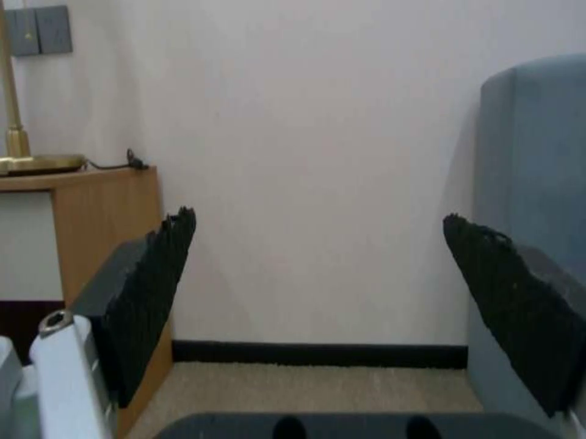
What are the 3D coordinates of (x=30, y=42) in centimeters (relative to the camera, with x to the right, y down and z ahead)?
(-72.3, -36.9, 81.3)

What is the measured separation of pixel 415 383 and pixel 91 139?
3.364 ft

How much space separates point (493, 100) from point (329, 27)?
0.40 m

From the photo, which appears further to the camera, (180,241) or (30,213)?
(30,213)

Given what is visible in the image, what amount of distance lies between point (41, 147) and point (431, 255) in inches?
44.24

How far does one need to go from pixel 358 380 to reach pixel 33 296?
72.6 centimetres

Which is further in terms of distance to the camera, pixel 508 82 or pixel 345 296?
pixel 345 296

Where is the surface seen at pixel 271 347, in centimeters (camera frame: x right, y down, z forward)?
(-6.3, 27.4, 85.5)

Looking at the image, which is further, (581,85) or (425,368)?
(425,368)

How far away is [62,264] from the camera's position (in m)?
0.52

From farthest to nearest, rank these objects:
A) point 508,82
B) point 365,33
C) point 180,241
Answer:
point 365,33
point 508,82
point 180,241

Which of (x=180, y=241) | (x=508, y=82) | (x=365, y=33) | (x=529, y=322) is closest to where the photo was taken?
(x=529, y=322)

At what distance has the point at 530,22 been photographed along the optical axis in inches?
27.26

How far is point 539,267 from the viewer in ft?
0.26

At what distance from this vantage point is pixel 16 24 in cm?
80.8

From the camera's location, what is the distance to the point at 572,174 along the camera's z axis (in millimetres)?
566

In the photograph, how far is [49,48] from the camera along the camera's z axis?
813 mm

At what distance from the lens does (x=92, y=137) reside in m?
0.84

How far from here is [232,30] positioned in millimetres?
767

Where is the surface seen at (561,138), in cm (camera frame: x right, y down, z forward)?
(52.0, -12.1, 56.8)

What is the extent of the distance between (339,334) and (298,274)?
0.573ft

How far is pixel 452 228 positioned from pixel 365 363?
795 mm

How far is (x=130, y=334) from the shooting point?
8.4cm
